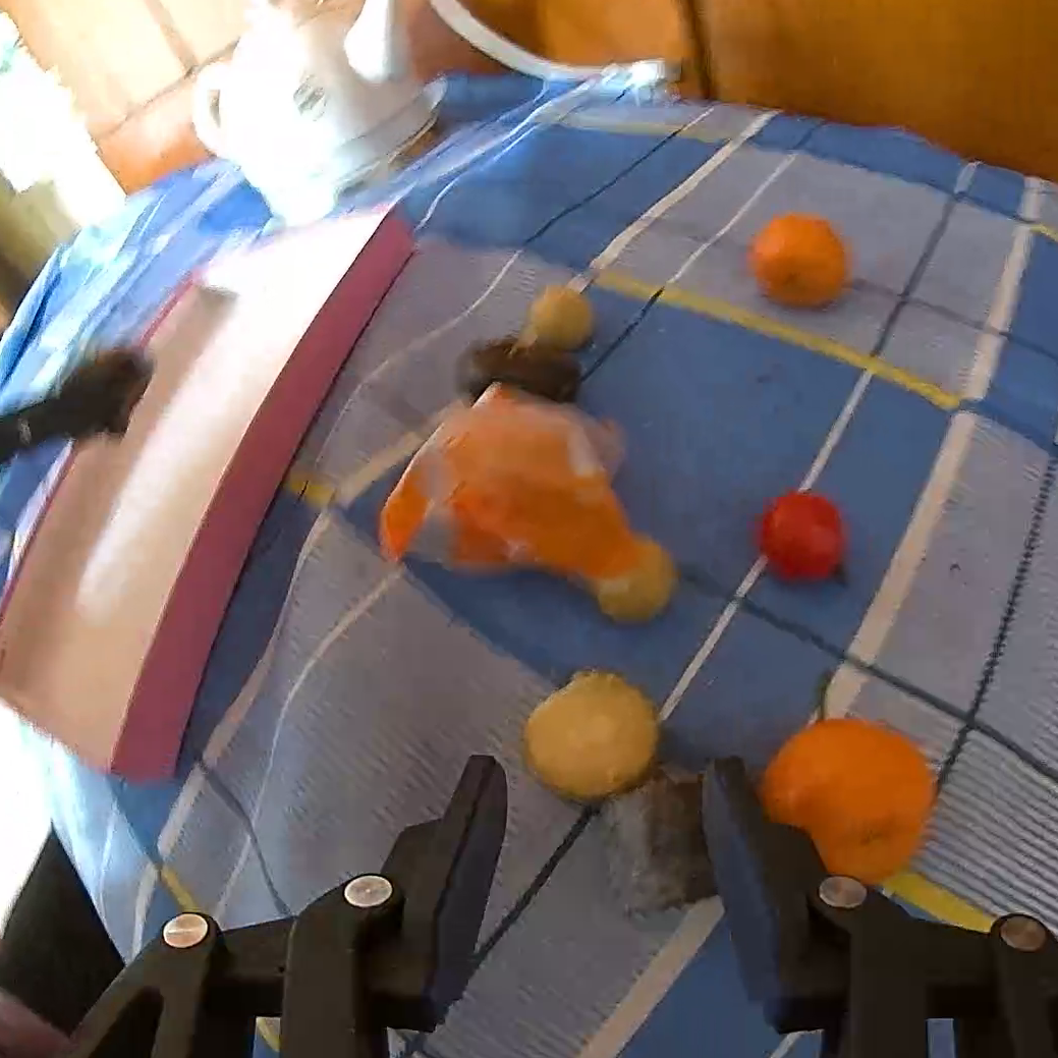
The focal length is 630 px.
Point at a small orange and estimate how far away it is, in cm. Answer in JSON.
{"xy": [845, 778], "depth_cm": 12.4}
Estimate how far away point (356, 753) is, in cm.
17.7
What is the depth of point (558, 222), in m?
0.276
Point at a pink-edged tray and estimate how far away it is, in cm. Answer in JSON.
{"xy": [137, 544], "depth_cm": 25.0}
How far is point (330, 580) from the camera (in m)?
0.195
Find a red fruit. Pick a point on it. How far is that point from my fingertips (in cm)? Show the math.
Where the fingertips would meet: at (607, 777), depth ≈ 12.9 cm
Red fruit: at (799, 535), depth ≈ 16.9 cm
Forward = object depth - fingertip depth = 16.9 - 12.9 = 4.0 cm
Right of the fingertips ≈ 5.4 cm
Down from the fingertips ≈ -5.6 cm
Straight-line distance = √(forward² + right² + down²) = √(4.0² + 5.4² + (-5.6)²) = 8.7 cm
